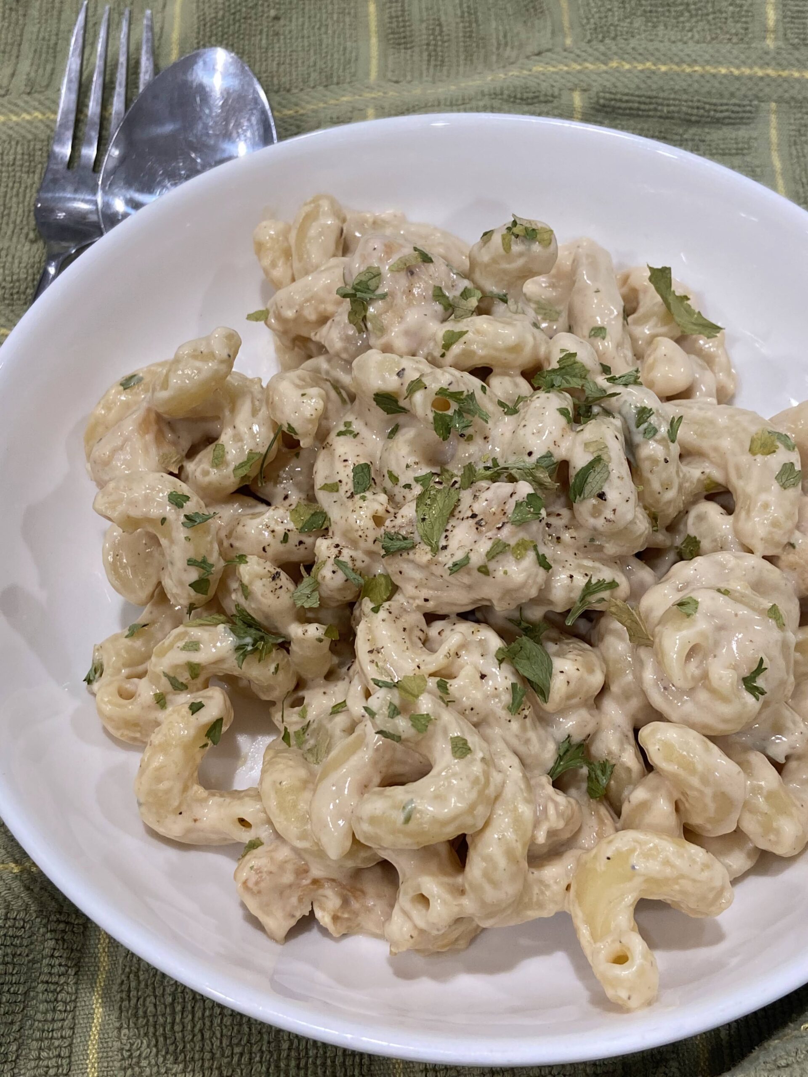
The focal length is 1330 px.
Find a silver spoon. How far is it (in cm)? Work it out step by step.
Position in the image: (182, 131)
Edges: (98, 202), (251, 72)
Apparent span = √((251 - 98)² + (202 - 72)²) = 201 px
Real span ≈ 5.0 cm
Depth = focal length · real span / apparent span = 1330 · 5.0 / 201 = 33.1 cm
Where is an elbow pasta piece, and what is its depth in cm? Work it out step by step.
Position in the image: (718, 641)
Edges: (699, 731), (738, 555)
Apparent span = √((738 - 699)² + (731 - 555)²) = 180 px
Real span ≈ 3.3 cm
Depth = focal length · real span / apparent span = 1330 · 3.3 / 180 = 24.4 cm
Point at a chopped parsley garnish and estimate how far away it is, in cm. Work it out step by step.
Position in the image: (434, 513)
Edges: (433, 555), (441, 486)
Apparent span = √((441 - 433)² + (555 - 486)²) = 69 px
Real span ≈ 1.3 cm
Depth = focal length · real span / apparent span = 1330 · 1.3 / 69 = 25.1 cm
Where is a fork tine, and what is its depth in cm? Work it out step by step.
Position in the image: (96, 95)
Edges: (87, 166), (107, 6)
Apparent span = √((107 - 87)² + (166 - 6)²) = 161 px
Real span ≈ 4.1 cm
Depth = focal length · real span / apparent span = 1330 · 4.1 / 161 = 33.9 cm
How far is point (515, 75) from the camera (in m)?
0.36
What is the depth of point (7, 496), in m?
0.28
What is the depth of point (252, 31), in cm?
36.7
